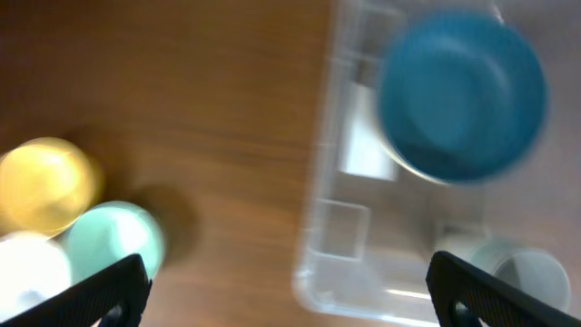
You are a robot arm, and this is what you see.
Will moving the gripper forward by 40 cm overshoot the green cup at the fingertips?
a. No b. Yes
b. Yes
is the round blue bowl located at (463, 99) right of the gripper?
a. Yes b. No
a. Yes
From the camera's view, does the gripper sit left or right of the green cup?
a. right b. left
a. right
Image-space vertical direction needed to move the round blue bowl located at (463, 99) onto the green cup: up or down?
a. down b. up
a. down
